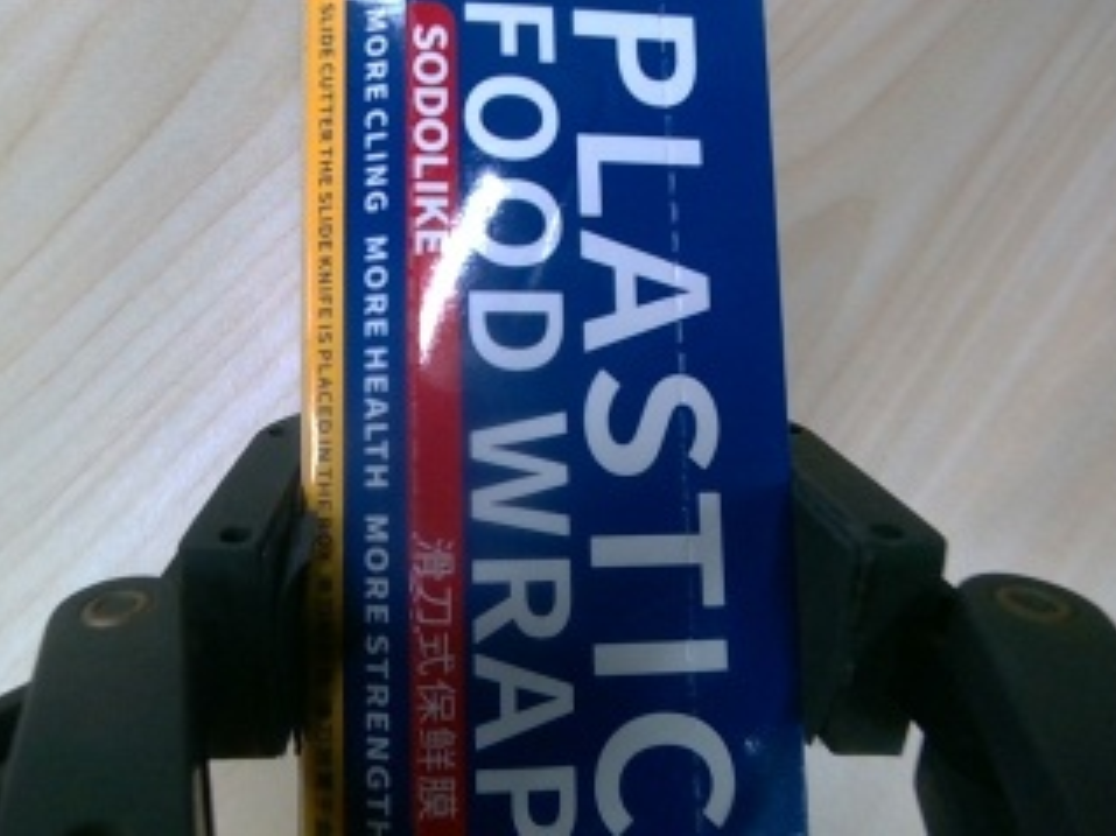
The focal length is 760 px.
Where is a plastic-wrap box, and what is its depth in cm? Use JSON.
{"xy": [551, 431], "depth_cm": 8.1}
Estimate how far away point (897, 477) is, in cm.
15.5
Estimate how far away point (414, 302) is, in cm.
8.3
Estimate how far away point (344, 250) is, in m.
0.084
